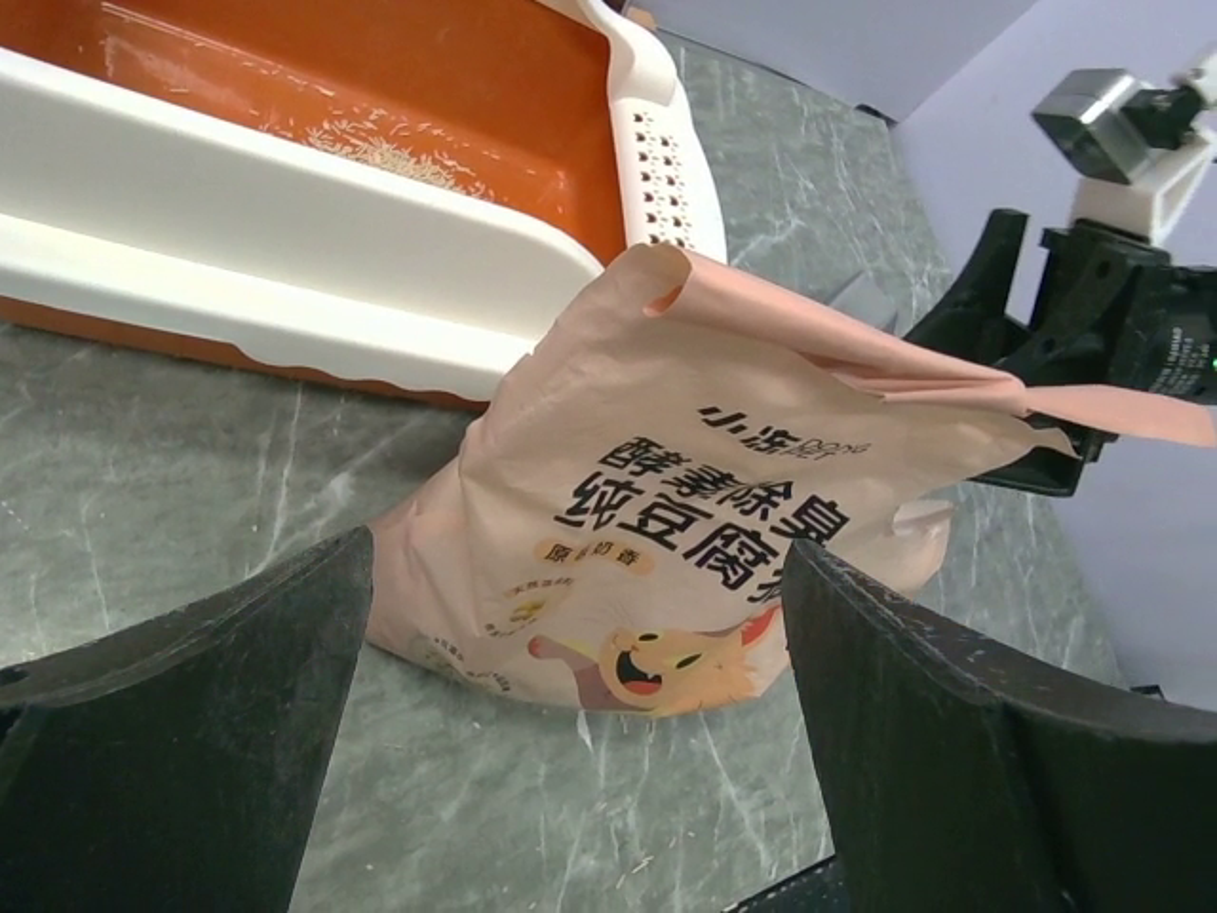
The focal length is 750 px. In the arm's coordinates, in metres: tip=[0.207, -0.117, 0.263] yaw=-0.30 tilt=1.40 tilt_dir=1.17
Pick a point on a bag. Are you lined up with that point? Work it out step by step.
Bag: at (698, 419)
Where the gripper would land if it went straight down: (309, 715)
Gap right in the image: about 0.053 m
Gap up in the image: about 0.060 m
Image right, in the arm's axes = (cos(yaw), sin(yaw)) = (cos(-0.30), sin(-0.30)) = (0.955, -0.296)
Image up, in the arm's axes = (-sin(yaw), cos(yaw)) = (0.296, 0.955)
Move = gap right * image right + gap up * image up = 0.053 * (0.955, -0.296) + 0.060 * (0.296, 0.955) = (0.068, 0.042) m
New position = tip + move = (0.207, -0.117) + (0.068, 0.042) = (0.275, -0.075) m
Length of the move = sqrt(0.068^2 + 0.042^2) = 0.080 m
Lined up (within 0.02 m)? 0.080 >= 0.02, so no
